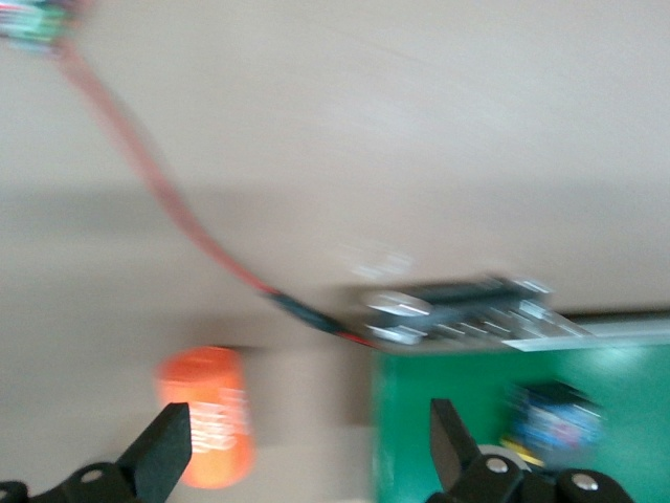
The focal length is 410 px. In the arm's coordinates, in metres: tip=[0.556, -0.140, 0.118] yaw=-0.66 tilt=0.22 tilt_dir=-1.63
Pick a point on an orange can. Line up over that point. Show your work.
Orange can: at (203, 377)
Spot straight below the gripper: (301, 296)
Offset right in the picture ≈ -0.064 m
Offset up in the picture ≈ -0.035 m
Picture right, in the arm's axes = (cos(yaw), sin(yaw)) = (cos(-0.66), sin(-0.66)) = (0.790, -0.613)
Picture up, in the arm's axes = (-sin(yaw), cos(yaw)) = (0.613, 0.790)
Move = offset right × picture right + offset up × picture up = -0.064 × (0.790, -0.613) + (-0.035) × (0.613, 0.790) = (-0.072, 0.012) m
New position = tip + move = (0.556, -0.140) + (-0.072, 0.012) = (0.484, -0.128) m
Length of the move = √((-0.072)² + 0.012²) = 0.073 m
Lined up before moving (within 0.02 m)? 0.073 ≥ 0.02, so no
